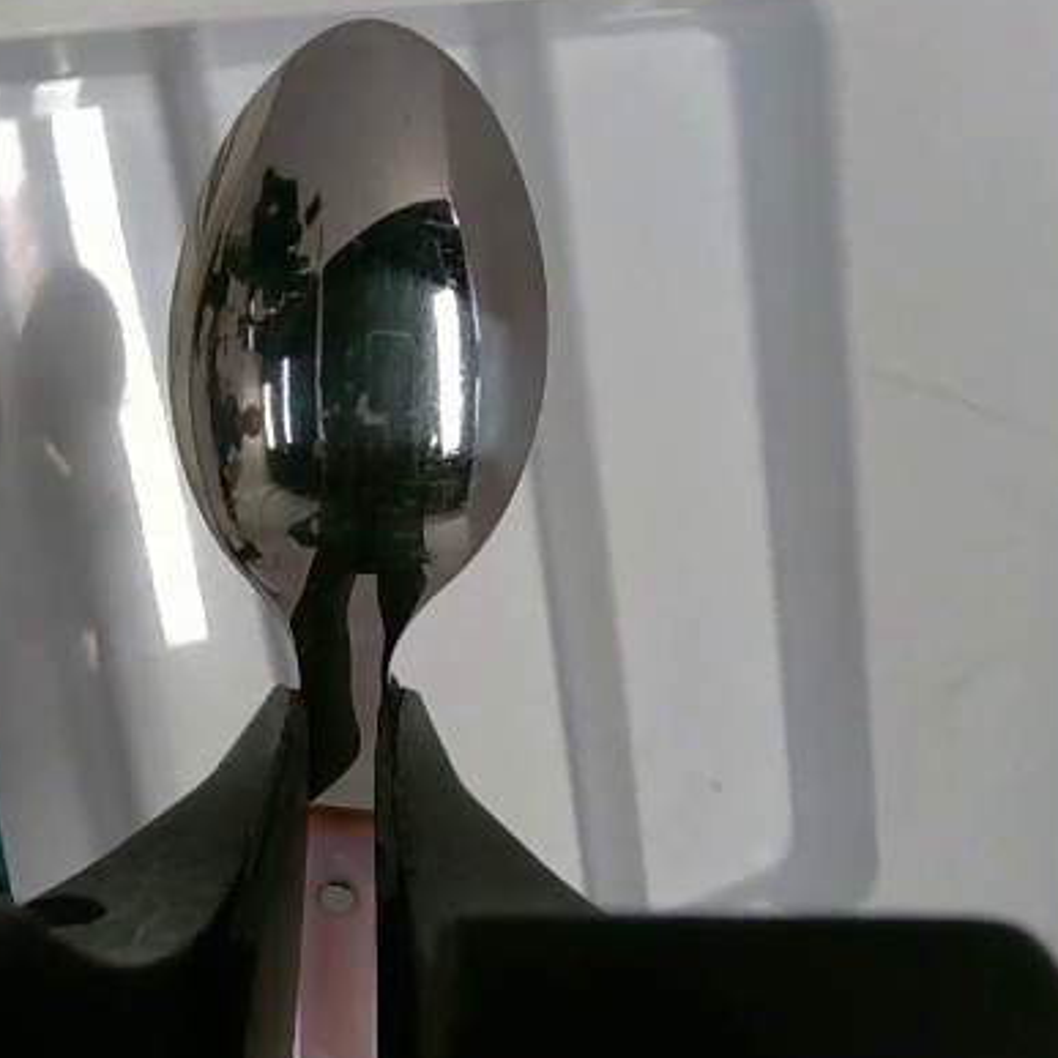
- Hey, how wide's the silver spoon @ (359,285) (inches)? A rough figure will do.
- The span of the silver spoon @ (359,285) from edge to edge is 2 in.
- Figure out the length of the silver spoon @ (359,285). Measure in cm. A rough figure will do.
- Measured along its longest side, the silver spoon @ (359,285) is about 10 cm.
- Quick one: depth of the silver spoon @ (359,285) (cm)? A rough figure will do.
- From where the picture was taken, the silver spoon @ (359,285) is about 14 cm away.
